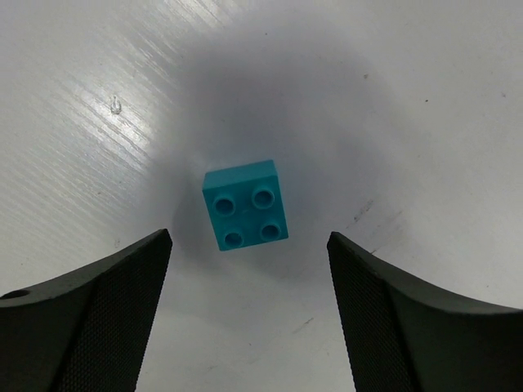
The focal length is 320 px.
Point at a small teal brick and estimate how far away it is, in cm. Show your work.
Position in the image: (242, 195)
Edges: (236, 166), (252, 245)
Span in pixels = √((252 - 236)² + (245 - 166)²) = 81 px
Actual span ≈ 3.4 cm
Depth = focal length · actual span / span in pixels = 320 · 3.4 / 81 = 13.4 cm
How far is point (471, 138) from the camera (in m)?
0.143
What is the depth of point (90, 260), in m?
0.159
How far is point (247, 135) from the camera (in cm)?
13.7
